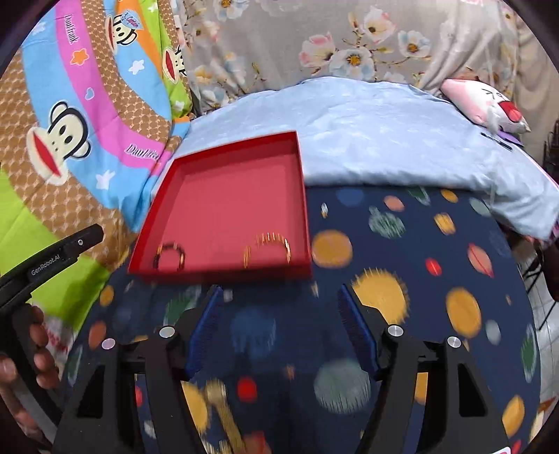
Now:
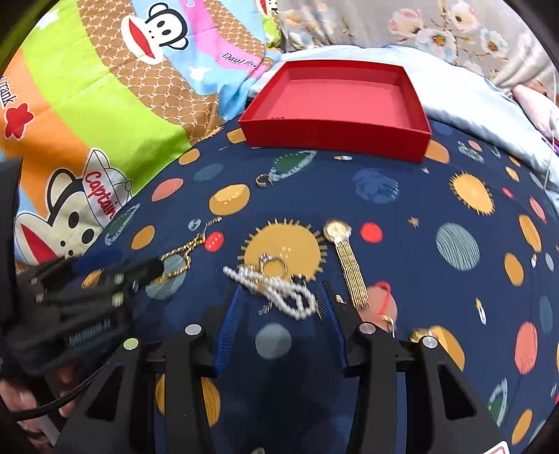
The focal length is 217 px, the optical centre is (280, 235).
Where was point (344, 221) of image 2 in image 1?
[221, 380]
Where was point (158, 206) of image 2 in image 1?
[95, 354]
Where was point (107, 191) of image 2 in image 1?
[55, 335]
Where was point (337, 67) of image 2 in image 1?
[225, 153]
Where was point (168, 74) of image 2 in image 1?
[75, 195]
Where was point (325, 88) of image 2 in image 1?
[215, 184]
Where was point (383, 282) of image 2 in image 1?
[258, 434]
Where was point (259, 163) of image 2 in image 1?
[156, 309]
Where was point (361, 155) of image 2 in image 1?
[244, 286]
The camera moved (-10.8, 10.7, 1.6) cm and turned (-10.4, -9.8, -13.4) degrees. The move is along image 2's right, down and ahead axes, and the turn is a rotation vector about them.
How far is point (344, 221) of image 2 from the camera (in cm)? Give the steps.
In image 1: (221, 380)
Lens distortion: too large to triangulate
Depth ~ 18.4 cm
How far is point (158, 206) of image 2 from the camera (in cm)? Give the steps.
In image 1: (95, 354)
Lens distortion: too large to triangulate
Depth ~ 24.1 cm
